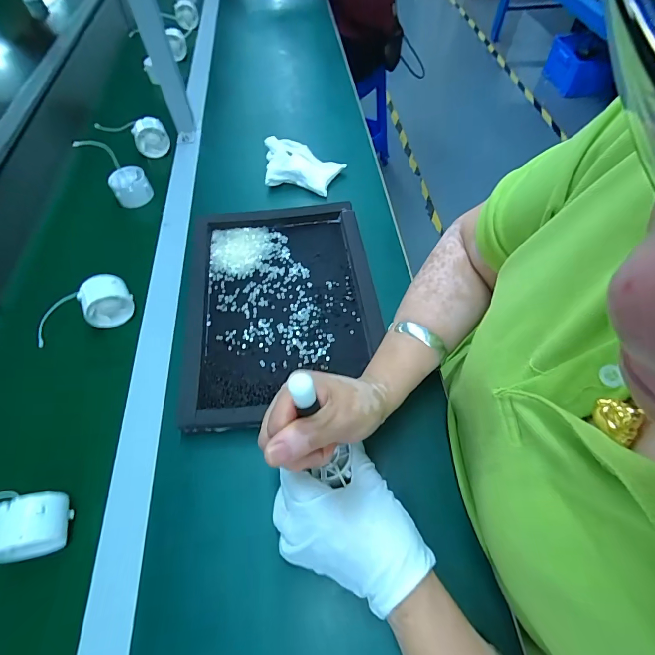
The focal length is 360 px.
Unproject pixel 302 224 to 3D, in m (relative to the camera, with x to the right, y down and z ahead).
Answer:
(-0.034, -0.143, 0.505)

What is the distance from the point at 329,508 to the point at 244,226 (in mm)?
375

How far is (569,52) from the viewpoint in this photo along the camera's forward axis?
2.020m

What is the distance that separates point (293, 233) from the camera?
1.633 ft

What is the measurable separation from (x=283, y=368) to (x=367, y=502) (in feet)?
0.536

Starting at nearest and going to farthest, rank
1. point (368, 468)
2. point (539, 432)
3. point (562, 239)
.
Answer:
1. point (539, 432)
2. point (562, 239)
3. point (368, 468)

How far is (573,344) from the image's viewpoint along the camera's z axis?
20.0 centimetres

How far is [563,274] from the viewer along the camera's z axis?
212mm

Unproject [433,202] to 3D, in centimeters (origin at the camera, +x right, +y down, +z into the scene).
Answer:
(48.8, -58.0, 167.8)

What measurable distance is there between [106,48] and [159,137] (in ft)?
2.385

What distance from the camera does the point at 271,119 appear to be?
690 millimetres

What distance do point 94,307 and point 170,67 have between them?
1.556 feet

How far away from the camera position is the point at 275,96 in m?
0.734

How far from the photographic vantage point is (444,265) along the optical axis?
35.3cm

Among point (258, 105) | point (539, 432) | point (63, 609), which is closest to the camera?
point (539, 432)

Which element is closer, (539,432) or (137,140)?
(539,432)

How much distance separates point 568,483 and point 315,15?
117.6 cm

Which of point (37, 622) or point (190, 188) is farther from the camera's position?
point (190, 188)

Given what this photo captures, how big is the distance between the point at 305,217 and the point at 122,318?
0.877ft

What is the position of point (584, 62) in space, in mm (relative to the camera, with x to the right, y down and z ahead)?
(1380, -1426, 1954)

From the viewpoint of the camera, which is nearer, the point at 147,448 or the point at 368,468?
the point at 368,468

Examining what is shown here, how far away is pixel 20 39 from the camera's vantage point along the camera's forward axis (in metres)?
1.297

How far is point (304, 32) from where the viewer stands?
35.19 inches
